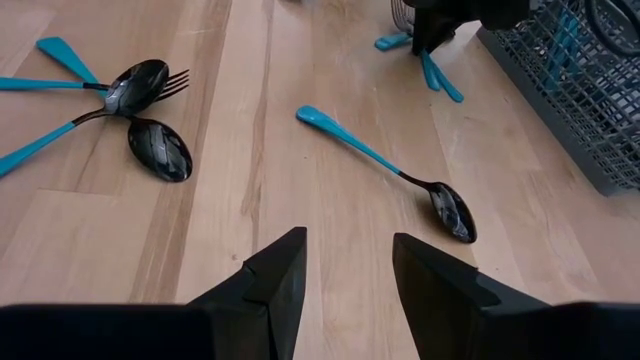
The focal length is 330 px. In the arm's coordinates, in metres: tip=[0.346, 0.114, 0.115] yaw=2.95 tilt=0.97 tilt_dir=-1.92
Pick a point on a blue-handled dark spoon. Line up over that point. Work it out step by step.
Blue-handled dark spoon: at (393, 172)
Where the gripper would land: (292, 314)
Gap right in the picture ≈ 0.084 m
Gap up in the picture ≈ 0.125 m
Picture right, in the arm's axes = (cos(yaw), sin(yaw)) = (cos(2.95), sin(2.95)) = (-0.982, 0.190)
Picture up, in the arm's axes = (-sin(yaw), cos(yaw)) = (-0.190, -0.982)
Move = gap right · picture right + gap up · picture up = 0.084 · (-0.982, 0.190) + 0.125 · (-0.190, -0.982) = (-0.106, -0.107) m
New position = tip + move = (0.346, 0.114) + (-0.106, -0.107) = (0.240, 0.007) m
Length of the move = √((-0.106)² + (-0.107)²) = 0.151 m
Lined up before moving (within 0.02 m)? 0.151 ≥ 0.02, so no
